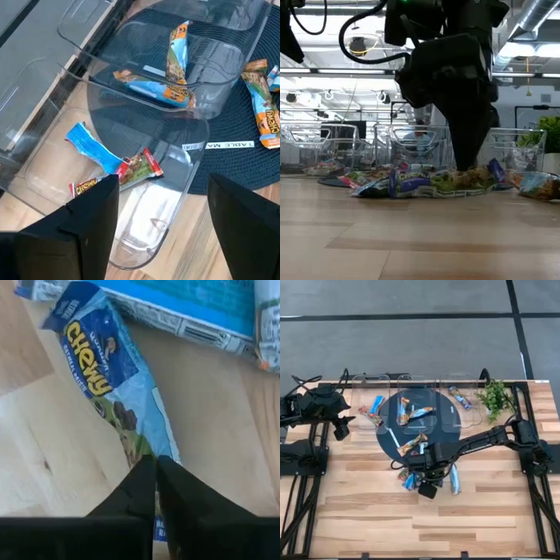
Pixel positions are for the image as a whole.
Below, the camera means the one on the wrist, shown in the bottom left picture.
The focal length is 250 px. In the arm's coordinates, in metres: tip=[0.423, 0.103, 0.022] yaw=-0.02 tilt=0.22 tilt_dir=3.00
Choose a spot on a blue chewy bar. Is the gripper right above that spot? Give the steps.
Blue chewy bar: at (106, 381)
Going straight down, the gripper lands at: (161, 438)
Error right in the image ≈ -0.021 m
Error up in the image ≈ 0.036 m
Image right, in the arm's axes = (cos(yaw), sin(yaw)) = (cos(-0.02), sin(-0.02)) = (1.000, -0.020)
Image up, in the arm's axes = (-sin(yaw), cos(yaw)) = (0.020, 1.000)
Move = error right × image right + error up × image up = -0.021 × (1.000, -0.020) + 0.036 × (0.020, 1.000) = (-0.020, 0.036) m
Target = tip + move = (0.423, 0.103) + (-0.020, 0.036) = (0.403, 0.139) m
Distance to move = √((-0.020)² + 0.036²) = 0.041 m
Lined up (within 0.02 m)? 0.041 ≥ 0.02, so no
